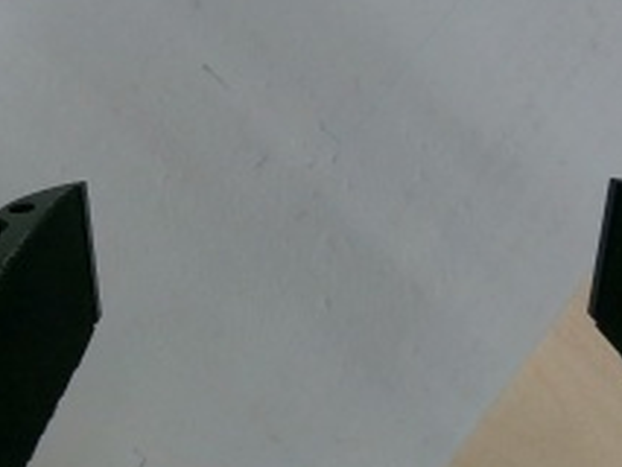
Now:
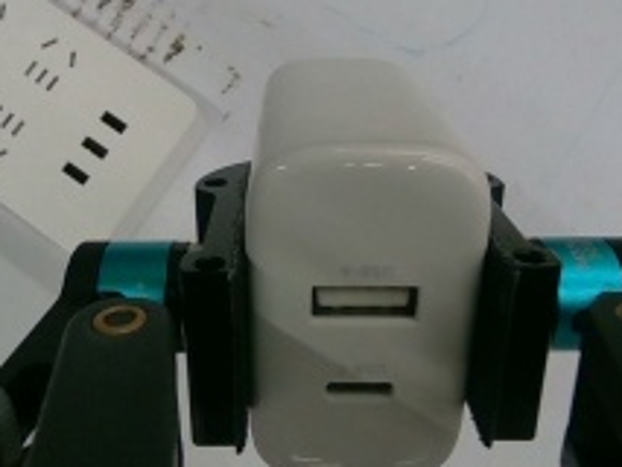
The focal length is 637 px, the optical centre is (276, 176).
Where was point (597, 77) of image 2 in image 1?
out of view
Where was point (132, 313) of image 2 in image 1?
on the gripper
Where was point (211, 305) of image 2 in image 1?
on the gripper
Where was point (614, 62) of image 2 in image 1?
out of view
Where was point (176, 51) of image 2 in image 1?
out of view
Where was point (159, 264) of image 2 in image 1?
on the gripper
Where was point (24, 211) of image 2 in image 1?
out of view
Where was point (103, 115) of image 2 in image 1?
out of view
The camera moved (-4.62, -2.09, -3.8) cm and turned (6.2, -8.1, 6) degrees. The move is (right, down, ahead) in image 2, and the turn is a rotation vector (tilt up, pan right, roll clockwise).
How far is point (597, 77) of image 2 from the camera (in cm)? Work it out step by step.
In image 1: out of view, so can't triangulate
Estimated depth ≈ 31.2 cm
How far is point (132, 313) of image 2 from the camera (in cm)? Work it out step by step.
In image 1: it moves with the camera, so can't triangulate
Estimated depth ≈ 7.3 cm
